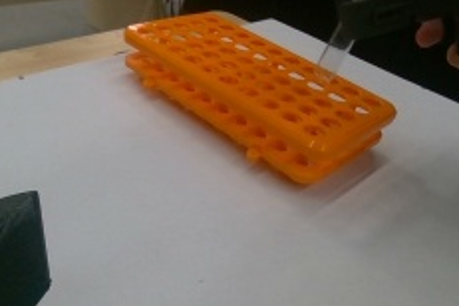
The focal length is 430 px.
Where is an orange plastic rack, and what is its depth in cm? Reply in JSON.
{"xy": [306, 122], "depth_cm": 33.1}
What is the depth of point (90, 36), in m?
0.56
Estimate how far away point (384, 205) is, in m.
0.35
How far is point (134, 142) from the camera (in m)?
0.36
